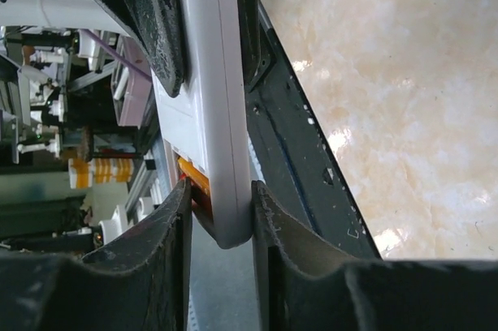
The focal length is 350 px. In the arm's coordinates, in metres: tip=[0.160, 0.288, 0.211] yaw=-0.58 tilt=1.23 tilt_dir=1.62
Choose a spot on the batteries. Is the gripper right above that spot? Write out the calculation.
Batteries: pixel (191, 176)
Where the gripper would land: (465, 167)
Gap right in the picture ≈ 0.006 m (measured parallel to the ground, though from here the point appears left of the landing spot)
Gap up in the picture ≈ 0.006 m (measured parallel to the ground, though from here the point appears below the landing spot)
Picture right, in the arm's axes = (cos(yaw), sin(yaw)) = (cos(-0.58), sin(-0.58)) = (0.836, -0.548)
Picture up, in the arm's axes = (-sin(yaw), cos(yaw)) = (0.548, 0.836)
Move = gap right * picture right + gap up * picture up = 0.006 * (0.836, -0.548) + 0.006 * (0.548, 0.836) = (0.008, 0.002) m
New position = tip + move = (0.160, 0.288) + (0.008, 0.002) = (0.168, 0.290) m
Distance to move = sqrt(0.008^2 + 0.002^2) = 0.008 m
Lined up (within 0.02 m)? 0.008 < 0.02, so yes
